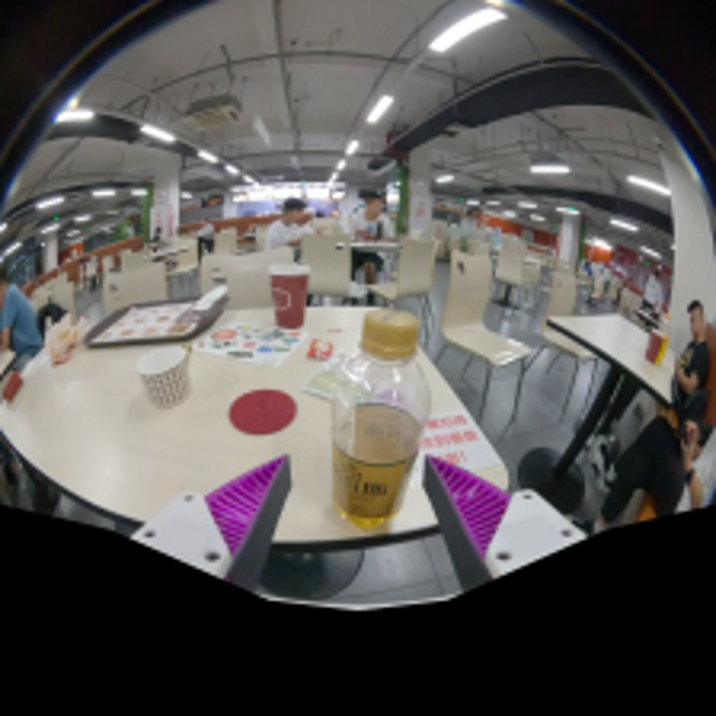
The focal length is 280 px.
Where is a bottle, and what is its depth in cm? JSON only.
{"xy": [381, 397], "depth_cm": 14.5}
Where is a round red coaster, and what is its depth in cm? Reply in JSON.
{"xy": [260, 410], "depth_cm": 34.1}
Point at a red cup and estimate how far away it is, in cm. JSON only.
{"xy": [289, 282], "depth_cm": 53.3}
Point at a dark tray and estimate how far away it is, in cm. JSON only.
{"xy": [209, 318], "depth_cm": 56.0}
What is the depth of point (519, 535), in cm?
6.5
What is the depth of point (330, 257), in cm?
176.9
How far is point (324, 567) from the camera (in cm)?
72.0
